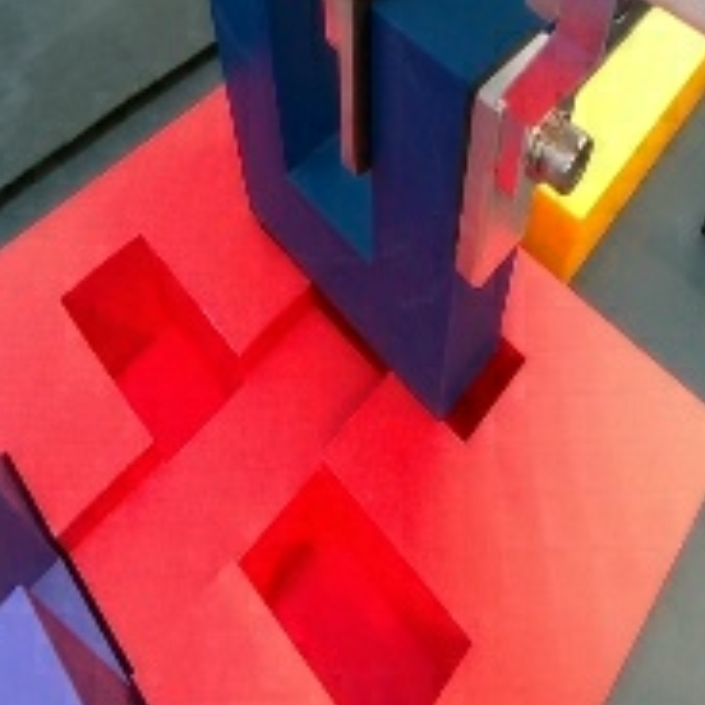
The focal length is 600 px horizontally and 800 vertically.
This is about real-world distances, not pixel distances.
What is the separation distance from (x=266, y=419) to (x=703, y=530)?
171 millimetres

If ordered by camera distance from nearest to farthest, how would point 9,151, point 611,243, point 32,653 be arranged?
point 32,653, point 611,243, point 9,151

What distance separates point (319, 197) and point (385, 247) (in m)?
0.034

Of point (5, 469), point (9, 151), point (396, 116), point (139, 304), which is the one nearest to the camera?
point (396, 116)

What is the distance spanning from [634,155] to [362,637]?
0.204 m

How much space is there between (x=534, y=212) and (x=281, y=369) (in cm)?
13.3

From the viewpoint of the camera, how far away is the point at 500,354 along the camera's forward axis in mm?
214

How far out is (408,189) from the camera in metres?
0.151

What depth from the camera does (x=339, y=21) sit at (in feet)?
0.439

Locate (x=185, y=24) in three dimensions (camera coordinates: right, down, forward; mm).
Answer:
(-100, -148, 359)

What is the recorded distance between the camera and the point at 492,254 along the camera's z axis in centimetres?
14.3

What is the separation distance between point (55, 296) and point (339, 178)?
0.109 m

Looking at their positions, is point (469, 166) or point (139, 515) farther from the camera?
point (139, 515)

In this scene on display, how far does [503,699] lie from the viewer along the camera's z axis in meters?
0.158

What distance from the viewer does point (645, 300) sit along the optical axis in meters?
0.278

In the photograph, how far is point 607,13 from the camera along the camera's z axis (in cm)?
9.3

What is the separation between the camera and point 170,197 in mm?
243

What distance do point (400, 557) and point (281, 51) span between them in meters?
0.117

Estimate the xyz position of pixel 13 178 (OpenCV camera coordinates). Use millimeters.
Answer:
(-177, -69, 320)

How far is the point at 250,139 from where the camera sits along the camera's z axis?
8.36 inches

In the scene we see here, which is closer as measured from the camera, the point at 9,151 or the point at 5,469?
the point at 5,469

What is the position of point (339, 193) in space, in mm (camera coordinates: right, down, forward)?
(-4, -39, 197)

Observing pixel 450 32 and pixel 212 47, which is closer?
pixel 450 32
